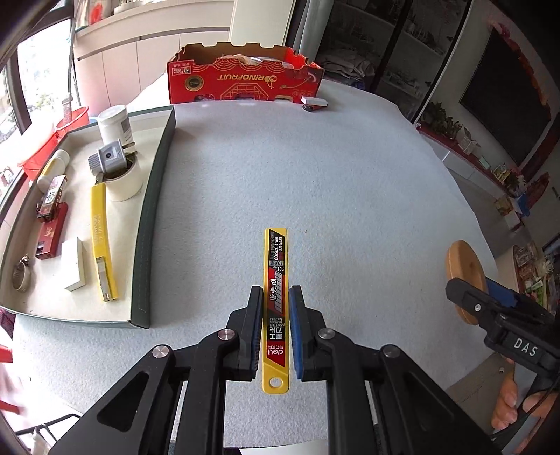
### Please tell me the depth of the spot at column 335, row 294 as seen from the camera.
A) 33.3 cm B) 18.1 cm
B)

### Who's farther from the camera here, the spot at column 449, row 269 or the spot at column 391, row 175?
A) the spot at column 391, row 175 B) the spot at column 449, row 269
A)

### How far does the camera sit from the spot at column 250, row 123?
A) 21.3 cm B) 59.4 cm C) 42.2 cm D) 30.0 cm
D)

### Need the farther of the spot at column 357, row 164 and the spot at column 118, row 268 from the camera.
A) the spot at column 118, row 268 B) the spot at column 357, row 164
B)

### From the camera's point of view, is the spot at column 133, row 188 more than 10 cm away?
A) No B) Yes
B)

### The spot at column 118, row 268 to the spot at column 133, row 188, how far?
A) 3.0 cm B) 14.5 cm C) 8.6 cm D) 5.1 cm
C)

